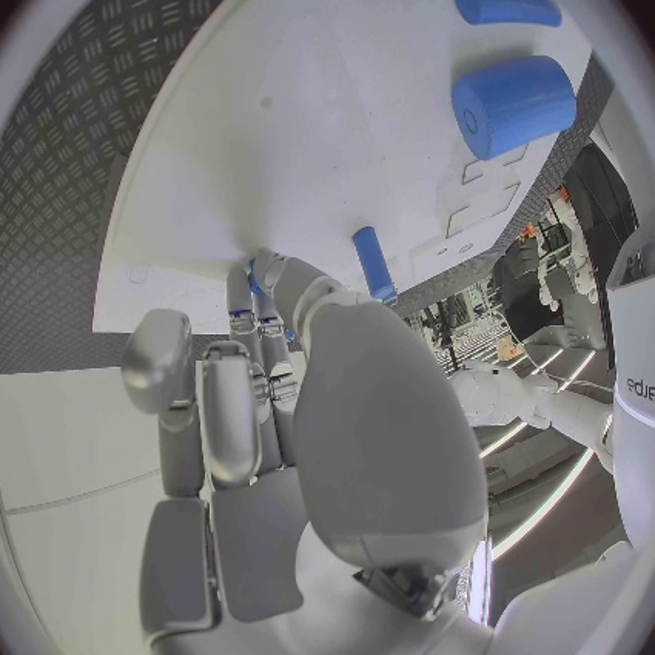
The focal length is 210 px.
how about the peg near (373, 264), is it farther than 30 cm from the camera No.
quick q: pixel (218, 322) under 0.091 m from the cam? No.
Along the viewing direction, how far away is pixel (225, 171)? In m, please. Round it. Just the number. 0.07
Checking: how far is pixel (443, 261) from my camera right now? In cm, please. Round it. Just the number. 26
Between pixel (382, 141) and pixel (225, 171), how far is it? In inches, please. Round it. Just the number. 3
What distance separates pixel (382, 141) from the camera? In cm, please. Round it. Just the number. 8
